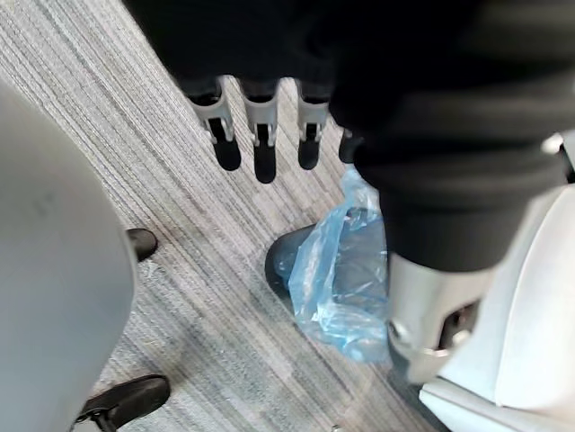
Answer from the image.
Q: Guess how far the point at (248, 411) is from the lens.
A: 0.583 m
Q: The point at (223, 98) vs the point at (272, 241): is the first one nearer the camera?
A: yes
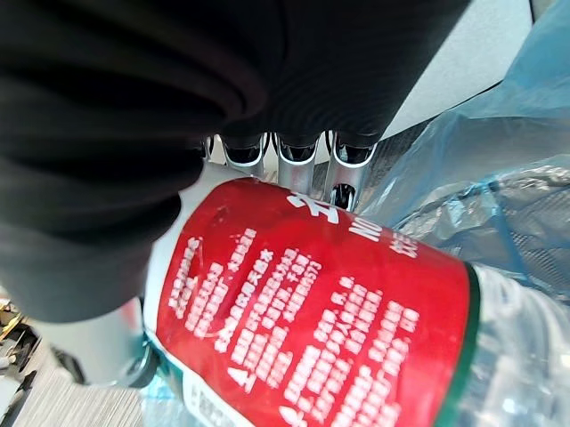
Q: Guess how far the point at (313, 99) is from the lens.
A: 0.062 m
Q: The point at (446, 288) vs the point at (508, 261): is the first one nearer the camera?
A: yes
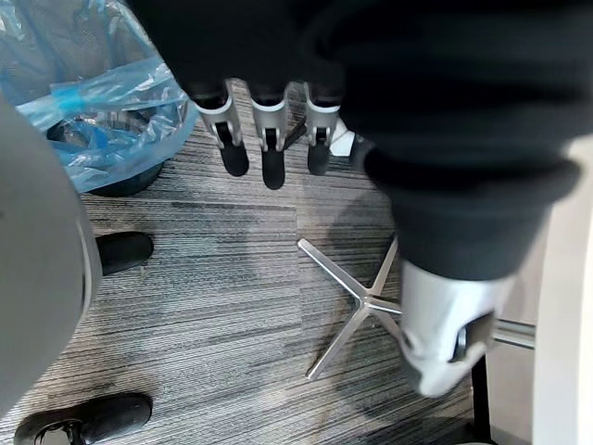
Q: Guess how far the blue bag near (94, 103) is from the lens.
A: 0.200 m
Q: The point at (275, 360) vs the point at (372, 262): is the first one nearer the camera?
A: yes
